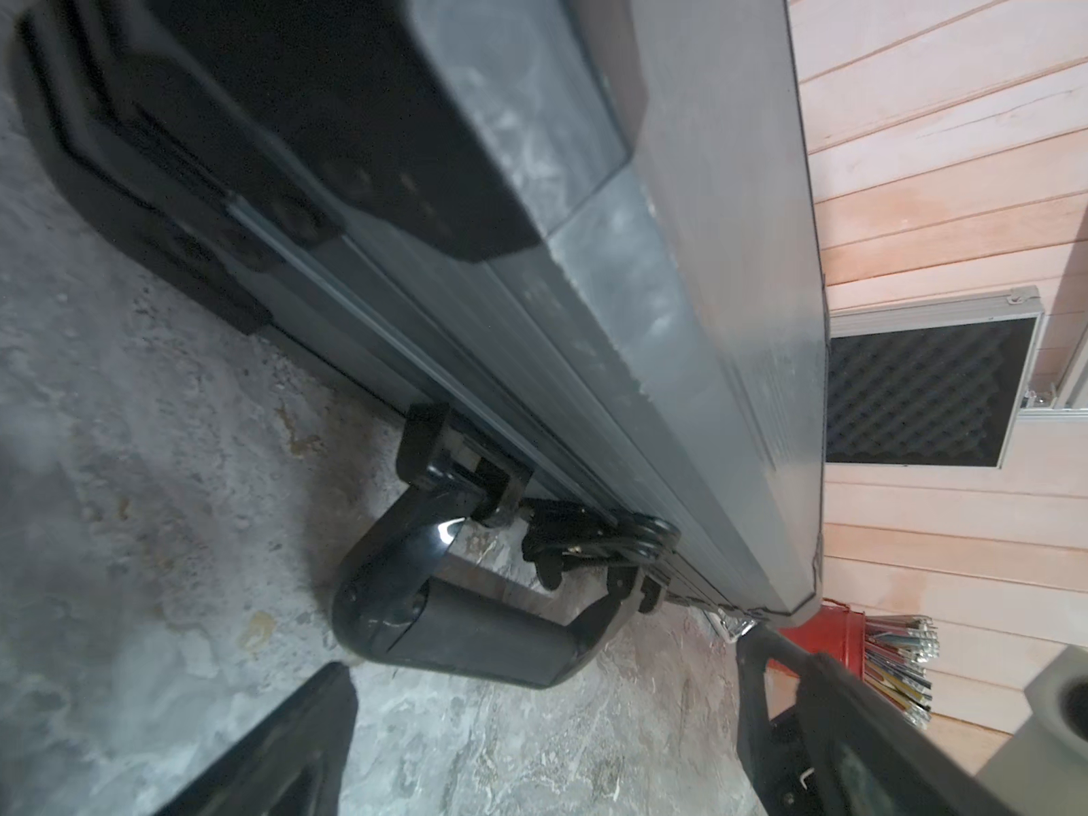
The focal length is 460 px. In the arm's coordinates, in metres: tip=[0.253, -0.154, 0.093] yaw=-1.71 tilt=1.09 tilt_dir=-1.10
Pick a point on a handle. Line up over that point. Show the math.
Handle: pixel (459, 636)
Where the gripper would land: (409, 624)
Gap right in the image: about 0.020 m
Gap up in the image: about -0.010 m
Image right, in the arm's axes = (cos(yaw), sin(yaw)) = (cos(-1.71), sin(-1.71)) = (-0.139, -0.990)
Image up, in the arm's axes = (-sin(yaw), cos(yaw)) = (0.990, -0.139)
Move = gap right * image right + gap up * image up = 0.020 * (-0.139, -0.990) + (-0.010) * (0.990, -0.139) = (-0.013, -0.018) m
Target = tip + move = (0.253, -0.154) + (-0.013, -0.018) = (0.240, -0.172) m
Distance to move = sqrt((-0.013)^2 + (-0.018)^2) = 0.022 m
Lined up before the move (within 0.02 m)? 0.022 >= 0.02, so no
